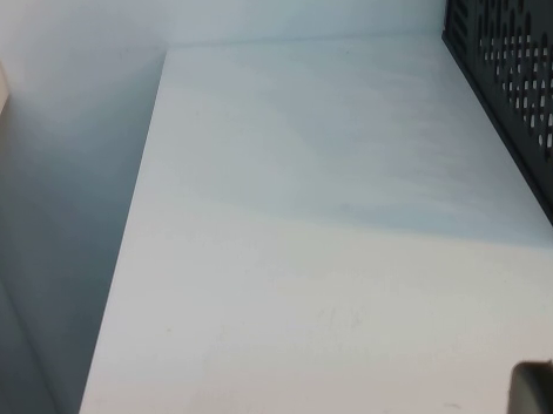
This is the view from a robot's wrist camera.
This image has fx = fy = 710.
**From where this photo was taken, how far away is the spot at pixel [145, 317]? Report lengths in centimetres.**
34.7 centimetres.

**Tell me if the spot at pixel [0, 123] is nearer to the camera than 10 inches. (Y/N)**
N.

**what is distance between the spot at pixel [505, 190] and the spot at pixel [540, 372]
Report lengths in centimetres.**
33.0 centimetres.

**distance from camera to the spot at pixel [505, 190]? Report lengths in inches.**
16.4 inches.

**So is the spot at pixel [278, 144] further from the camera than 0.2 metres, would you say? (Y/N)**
Y.

